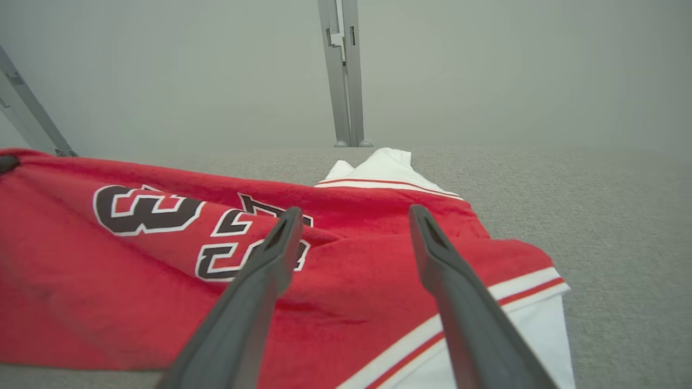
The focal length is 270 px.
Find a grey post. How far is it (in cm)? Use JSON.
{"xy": [346, 70], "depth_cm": 60.6}
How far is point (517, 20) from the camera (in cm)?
49.2
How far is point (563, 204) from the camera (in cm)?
25.3
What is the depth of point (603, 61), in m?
0.501
